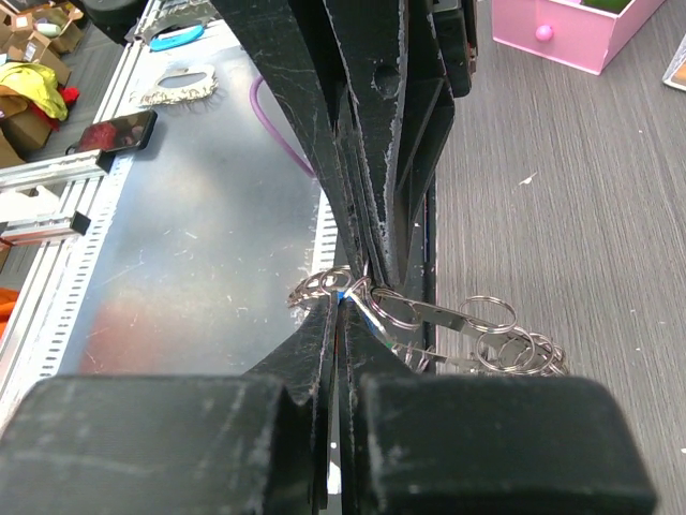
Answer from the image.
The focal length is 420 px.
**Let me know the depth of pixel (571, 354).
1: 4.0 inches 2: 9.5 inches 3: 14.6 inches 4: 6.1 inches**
3

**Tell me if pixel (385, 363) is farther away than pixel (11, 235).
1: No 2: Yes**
1

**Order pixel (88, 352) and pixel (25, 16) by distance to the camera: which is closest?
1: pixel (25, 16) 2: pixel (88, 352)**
2

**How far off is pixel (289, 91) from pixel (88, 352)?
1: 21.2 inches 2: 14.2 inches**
1

